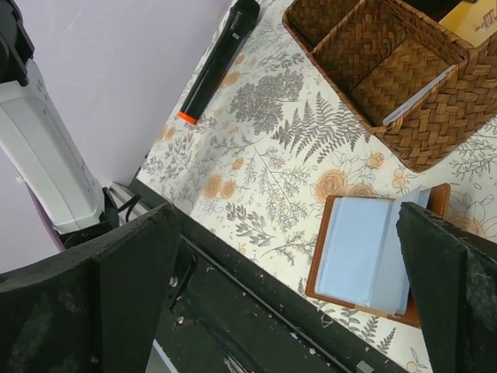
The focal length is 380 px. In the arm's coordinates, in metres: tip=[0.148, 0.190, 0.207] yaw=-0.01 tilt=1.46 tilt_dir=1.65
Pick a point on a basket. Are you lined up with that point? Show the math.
Basket: at (373, 41)
Spot straight below the gripper: (468, 300)
Error right in the picture ~ -0.025 m
Error up in the picture ~ 0.270 m
Picture right, in the arm's axes = (cos(yaw), sin(yaw)) = (cos(-0.01), sin(-0.01)) = (1.000, -0.010)
Picture up, in the arm's axes = (-sin(yaw), cos(yaw)) = (0.010, 1.000)
Move = error right * picture right + error up * picture up = -0.025 * (1.000, -0.010) + 0.270 * (0.010, 1.000) = (-0.022, 0.270) m
Goal = tip + move = (0.148, 0.190) + (-0.022, 0.270) = (0.126, 0.460) m
Distance to move = sqrt((-0.022)**2 + 0.270**2) = 0.271 m
Lined up (within 0.02 m)? 0.271 >= 0.02, so no
